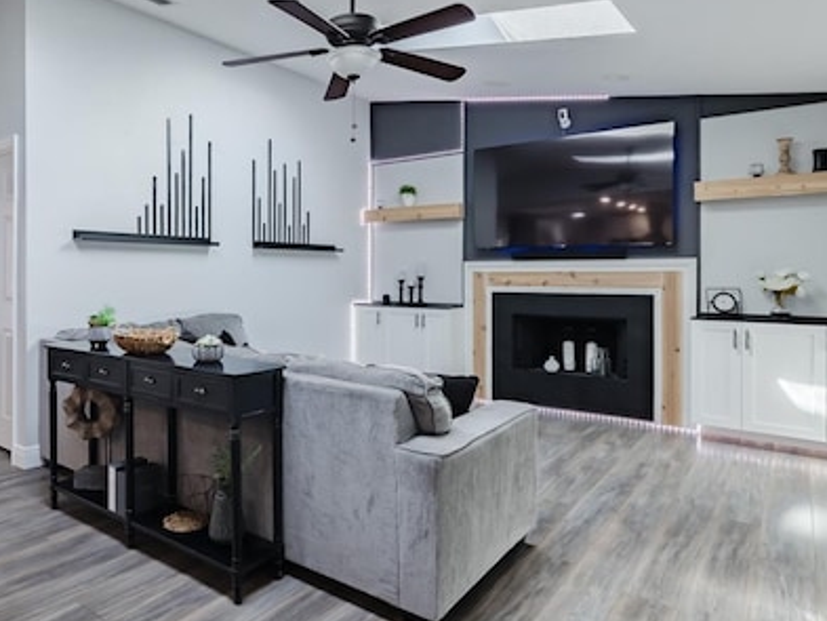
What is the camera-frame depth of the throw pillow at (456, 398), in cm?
290.0
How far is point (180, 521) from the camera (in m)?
2.91
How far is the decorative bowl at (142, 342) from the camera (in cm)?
306.3
